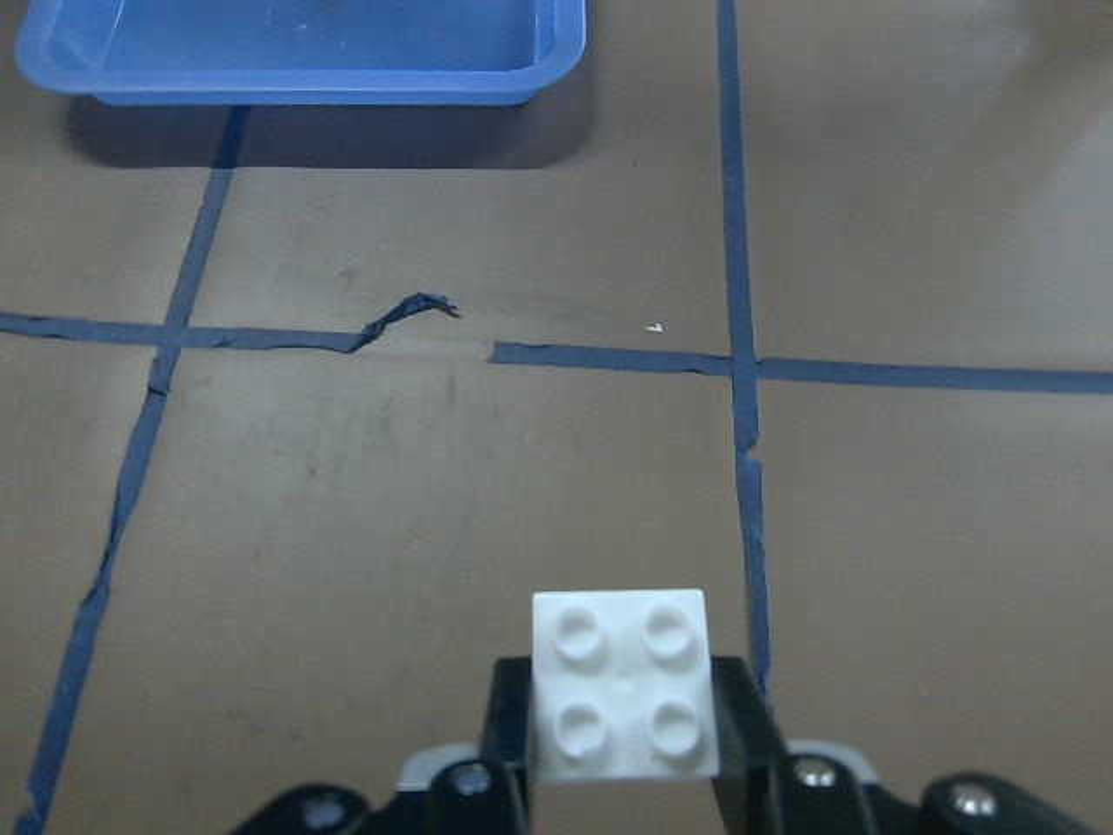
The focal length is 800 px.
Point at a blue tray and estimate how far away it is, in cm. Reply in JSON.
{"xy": [113, 51], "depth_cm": 41.0}
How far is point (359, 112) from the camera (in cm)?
39.3
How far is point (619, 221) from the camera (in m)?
0.37
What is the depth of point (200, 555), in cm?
29.9
